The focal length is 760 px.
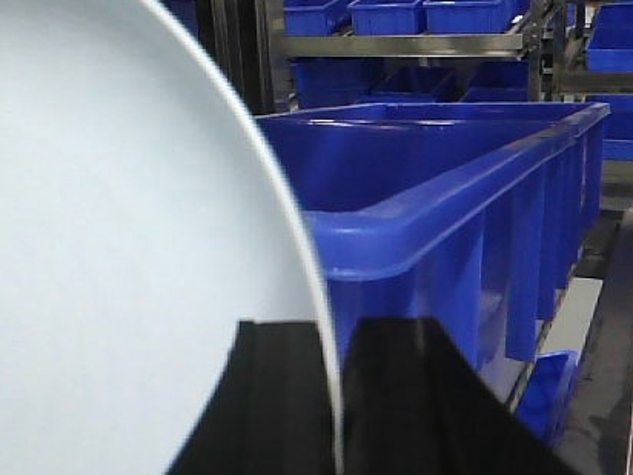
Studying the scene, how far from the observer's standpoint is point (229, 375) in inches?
4.20

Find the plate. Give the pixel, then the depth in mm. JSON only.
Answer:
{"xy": [26, 252], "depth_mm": 173}

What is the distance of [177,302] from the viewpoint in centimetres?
16.3

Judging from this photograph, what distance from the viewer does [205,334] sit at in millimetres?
161

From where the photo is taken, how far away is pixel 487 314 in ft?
1.402

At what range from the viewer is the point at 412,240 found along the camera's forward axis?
0.239m

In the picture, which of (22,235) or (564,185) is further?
(564,185)

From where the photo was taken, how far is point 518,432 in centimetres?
8.9

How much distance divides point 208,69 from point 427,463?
0.082m

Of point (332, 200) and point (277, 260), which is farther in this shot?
point (332, 200)

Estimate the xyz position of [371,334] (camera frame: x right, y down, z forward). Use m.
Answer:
(0.008, 0.014, 0.113)

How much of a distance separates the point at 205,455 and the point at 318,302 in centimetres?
4.7

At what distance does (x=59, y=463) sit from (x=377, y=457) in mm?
112

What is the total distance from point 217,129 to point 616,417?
39.6 cm

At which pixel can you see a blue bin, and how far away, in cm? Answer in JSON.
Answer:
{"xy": [455, 206], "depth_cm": 26.7}

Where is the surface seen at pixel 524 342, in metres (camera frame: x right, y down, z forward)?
(0.136, 0.068, 0.502)

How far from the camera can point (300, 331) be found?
11.7 centimetres

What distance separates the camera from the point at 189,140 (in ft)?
0.502
